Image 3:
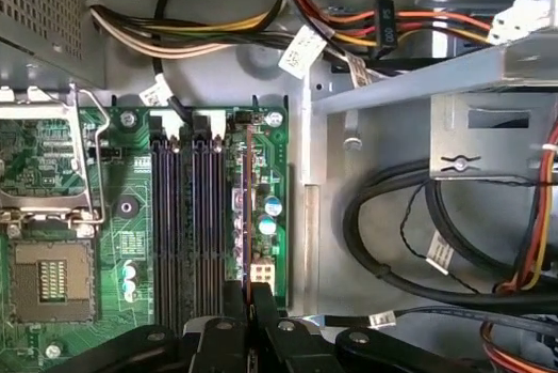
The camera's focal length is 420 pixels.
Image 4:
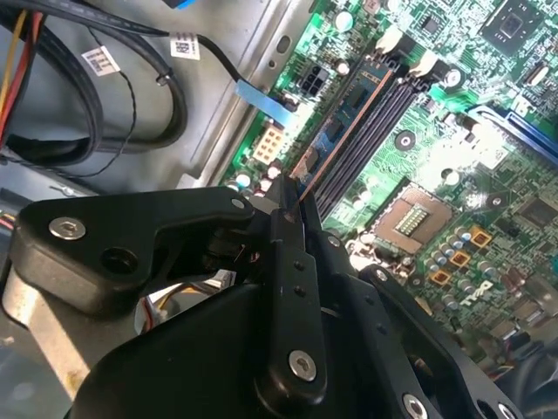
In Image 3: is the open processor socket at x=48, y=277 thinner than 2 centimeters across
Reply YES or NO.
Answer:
NO
